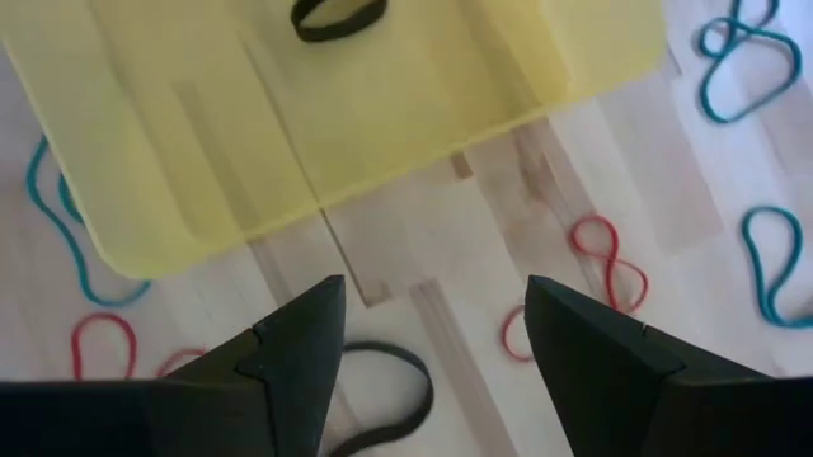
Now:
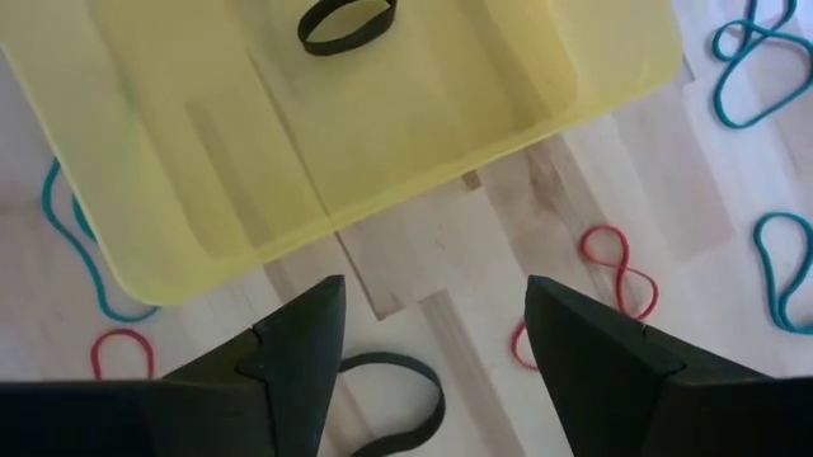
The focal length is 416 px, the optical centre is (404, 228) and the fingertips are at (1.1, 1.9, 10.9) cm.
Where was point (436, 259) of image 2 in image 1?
[426, 247]
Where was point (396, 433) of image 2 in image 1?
[384, 424]
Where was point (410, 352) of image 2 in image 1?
[399, 340]
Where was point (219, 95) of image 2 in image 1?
[210, 79]
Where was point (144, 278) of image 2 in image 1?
[127, 255]
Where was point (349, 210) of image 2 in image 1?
[338, 191]
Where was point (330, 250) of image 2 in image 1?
[318, 233]
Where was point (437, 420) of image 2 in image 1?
[425, 410]
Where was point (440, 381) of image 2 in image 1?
[428, 370]
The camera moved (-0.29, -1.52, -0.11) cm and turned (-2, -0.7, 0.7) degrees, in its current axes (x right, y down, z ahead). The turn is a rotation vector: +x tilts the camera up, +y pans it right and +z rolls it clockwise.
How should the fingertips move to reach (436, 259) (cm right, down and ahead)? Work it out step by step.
In image 1: (426, 247)
Lens distortion: small
Corrected for the turn = (426, 247) rotated by (2, 0.7, -0.7) degrees = (431, 232)
Shift in y = 232 − 259 = -27 px
Pixels from centre = 232 − 228 = 4 px
Depth = (focal length × move down − pixels from centre × move ahead) ÷ shift = (416 × (-1.52) − 4 × (-0.11)) ÷ (-27) = (-632.32 − (-0.44)) ÷ (-27) = -631.88 ÷ (-27) = 23.4 cm
Right of the camera = (x − centre x) × depth ÷ focal length = (436 − 404) × 23.4 ÷ 416 = 1.8 cm
Down from the camera = (y − centre y) × depth ÷ focal length = (259 − 228) × 23.4 ÷ 416 = 1.7 cm
Offset = (right, down, depth) − fingertips = (1.8, 1.7, 23.4) − (1.1, 1.9, 10.9) = (0.7, -0.2, 12.5) cm
Between the fingers? no
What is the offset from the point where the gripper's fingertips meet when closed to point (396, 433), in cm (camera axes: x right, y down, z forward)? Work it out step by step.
In image 1: (384, 424)
Lens distortion: small
Corrected for the turn = (384, 424) rotated by (2, 0.7, -0.7) degrees = (392, 407)
Shift in y = 407 − 433 = -26 px
Pixels from centre = 407 − 228 = 179 px
Depth = (focal length × move down − pixels from centre × move ahead) ÷ shift = (416 × (-1.52) − 179 × (-0.11)) ÷ (-26) = (-632.32 − (-19.69)) ÷ (-26) = -612.63 ÷ (-26) = 23.6 cm
Right of the camera = (x − centre x) × depth ÷ focal length = (396 − 404) × 23.6 ÷ 416 = -0.5 cm
Down from the camera = (y − centre y) × depth ÷ focal length = (433 − 228) × 23.6 ÷ 416 = 11.6 cm
Offset = (right, down, depth) − fingertips = (-0.5, 11.6, 23.6) − (1.1, 1.9, 10.9) = (-1.6, 9.7, 12.7) cm
Between the fingers? no
